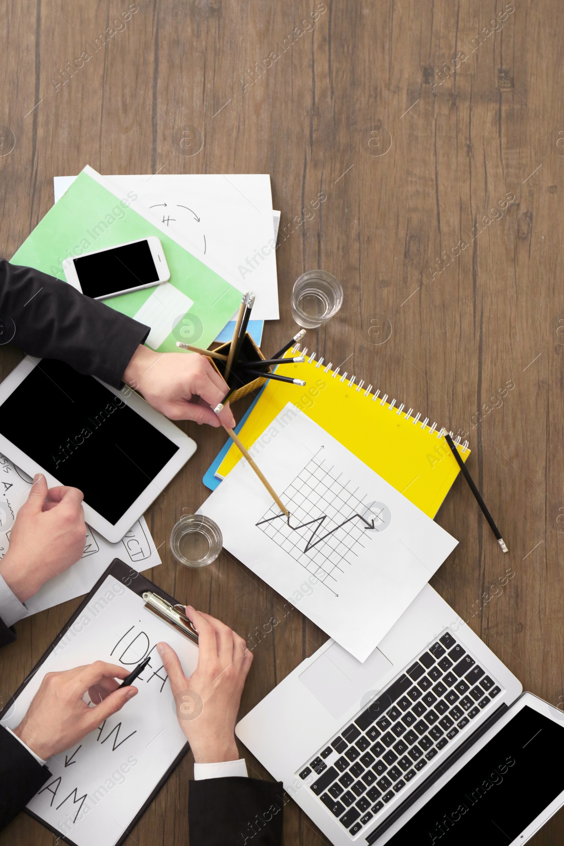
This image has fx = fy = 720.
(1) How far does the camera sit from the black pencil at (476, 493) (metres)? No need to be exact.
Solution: 1.00 metres
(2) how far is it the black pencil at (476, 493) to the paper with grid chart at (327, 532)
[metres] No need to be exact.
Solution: 0.21 metres
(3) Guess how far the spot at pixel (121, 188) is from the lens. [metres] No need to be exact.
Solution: 1.00 metres
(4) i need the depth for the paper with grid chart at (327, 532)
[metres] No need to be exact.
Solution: 0.98 metres
